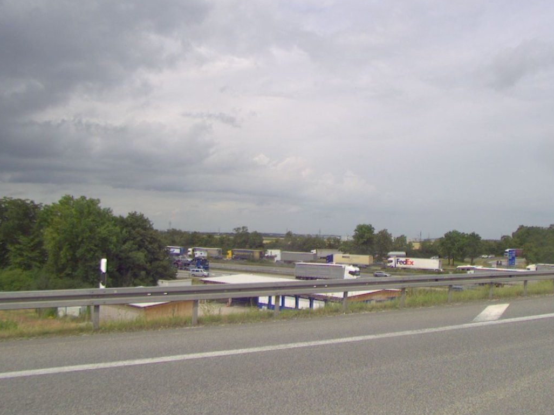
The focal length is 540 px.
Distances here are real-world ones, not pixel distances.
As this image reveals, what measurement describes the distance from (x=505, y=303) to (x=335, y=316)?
5.43 metres

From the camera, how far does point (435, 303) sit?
14.5 metres

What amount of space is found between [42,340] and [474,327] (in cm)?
763

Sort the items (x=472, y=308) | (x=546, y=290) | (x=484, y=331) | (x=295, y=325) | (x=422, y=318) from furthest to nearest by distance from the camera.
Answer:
1. (x=546, y=290)
2. (x=472, y=308)
3. (x=422, y=318)
4. (x=295, y=325)
5. (x=484, y=331)

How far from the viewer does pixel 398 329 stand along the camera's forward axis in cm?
970

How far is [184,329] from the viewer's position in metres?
9.88

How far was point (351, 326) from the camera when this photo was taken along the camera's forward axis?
996 centimetres

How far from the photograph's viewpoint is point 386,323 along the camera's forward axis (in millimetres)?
10341

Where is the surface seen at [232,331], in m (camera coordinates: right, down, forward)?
(-0.78, 2.14, 9.43)

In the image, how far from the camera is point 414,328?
31.7 ft

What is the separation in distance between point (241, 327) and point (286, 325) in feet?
2.97

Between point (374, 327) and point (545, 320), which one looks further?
point (545, 320)

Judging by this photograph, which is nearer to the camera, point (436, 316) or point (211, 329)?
point (211, 329)

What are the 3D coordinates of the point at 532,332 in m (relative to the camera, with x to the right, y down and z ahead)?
(4.48, 2.11, 9.21)

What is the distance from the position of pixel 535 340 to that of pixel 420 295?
739 cm

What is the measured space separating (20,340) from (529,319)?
9.69 metres

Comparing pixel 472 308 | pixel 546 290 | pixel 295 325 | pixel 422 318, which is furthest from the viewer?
pixel 546 290

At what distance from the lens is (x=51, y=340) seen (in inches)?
342

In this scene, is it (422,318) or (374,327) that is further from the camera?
(422,318)

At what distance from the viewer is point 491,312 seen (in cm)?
1216

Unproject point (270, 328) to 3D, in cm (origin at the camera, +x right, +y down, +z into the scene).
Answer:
(-11, 216, 976)

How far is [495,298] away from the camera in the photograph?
50.8 ft

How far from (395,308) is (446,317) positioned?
2.43 m
